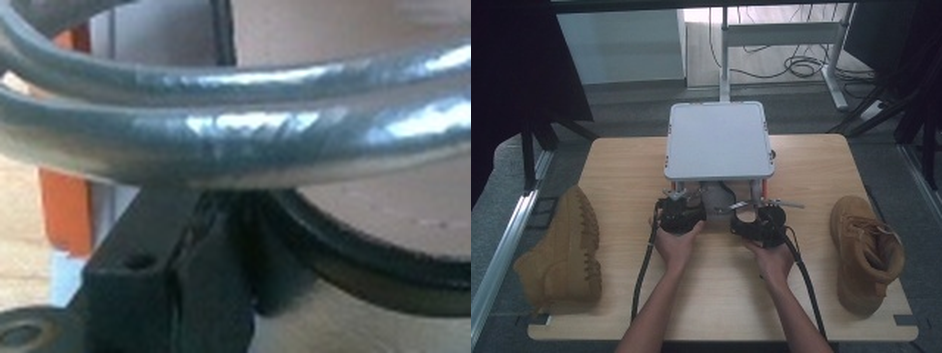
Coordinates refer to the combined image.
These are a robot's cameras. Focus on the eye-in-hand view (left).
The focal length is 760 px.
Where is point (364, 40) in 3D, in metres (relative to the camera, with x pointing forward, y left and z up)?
(0.095, -0.016, 0.017)

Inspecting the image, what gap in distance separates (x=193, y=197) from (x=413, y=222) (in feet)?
0.087

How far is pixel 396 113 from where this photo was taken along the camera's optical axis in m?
0.064

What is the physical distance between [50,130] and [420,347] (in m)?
0.045

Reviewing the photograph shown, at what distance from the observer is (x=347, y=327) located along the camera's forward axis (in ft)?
0.272

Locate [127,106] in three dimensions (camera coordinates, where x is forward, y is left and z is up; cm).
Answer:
(6.9, 0.9, 0.6)

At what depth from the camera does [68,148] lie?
70mm

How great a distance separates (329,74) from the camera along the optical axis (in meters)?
0.066

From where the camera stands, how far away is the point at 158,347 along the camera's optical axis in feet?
0.245

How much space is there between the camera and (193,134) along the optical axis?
0.065m

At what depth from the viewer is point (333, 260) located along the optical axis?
0.252 feet

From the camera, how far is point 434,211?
0.077 m

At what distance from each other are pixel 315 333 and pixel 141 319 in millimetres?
23

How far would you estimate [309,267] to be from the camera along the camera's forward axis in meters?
0.080

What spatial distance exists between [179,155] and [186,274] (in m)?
0.015

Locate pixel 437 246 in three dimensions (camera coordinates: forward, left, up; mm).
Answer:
(74, -21, -7)
